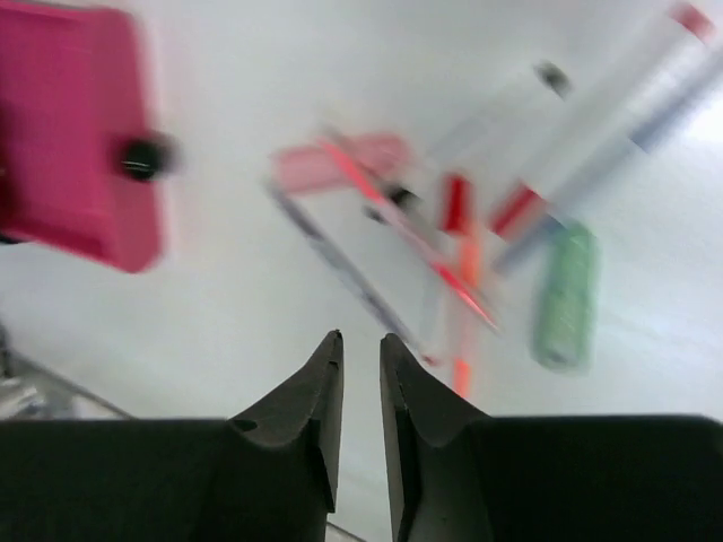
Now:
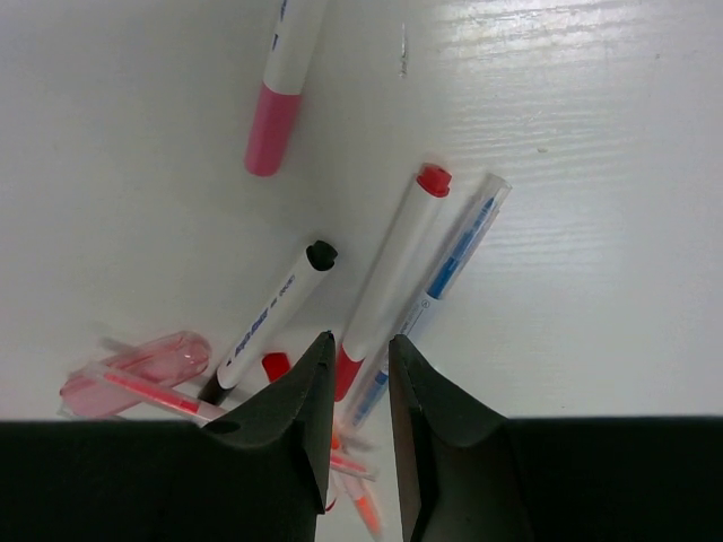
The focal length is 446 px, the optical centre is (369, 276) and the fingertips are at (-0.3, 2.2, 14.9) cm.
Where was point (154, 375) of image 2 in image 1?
[356, 160]
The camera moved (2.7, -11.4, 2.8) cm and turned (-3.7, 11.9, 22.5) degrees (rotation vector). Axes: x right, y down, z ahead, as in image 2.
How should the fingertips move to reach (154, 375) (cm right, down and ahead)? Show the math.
Match in image 1: (356, 160)
Lens distortion: small
Corrected for the turn = (356, 160) rotated by (3.7, -11.9, -22.5) degrees = (210, 158)
Parallax in y = 158 - 375 = -217 px
Pixels from centre = 158 - 276 = -118 px
Depth = (focal length * move down - pixels from centre * move ahead) / parallax = (446 * (-11.4) - (-118) * 2.8) / (-217) = (-5084.4 - (-330.4)) / (-217) = -4754 / (-217) = 21.9 cm
Right of the camera = (x - centre x) * depth / focal length = (154 - 369) * 21.9 / 446 = -10.6 cm
Down from the camera = (y - centre y) * depth / focal length = (375 - 276) * 21.9 / 446 = 4.9 cm
Offset = (right, down, depth) - fingertips = (-10.6, 4.9, 21.9) - (-0.3, 2.2, 14.9) = (-10.3, 2.7, 7.0) cm
Between the fingers? no
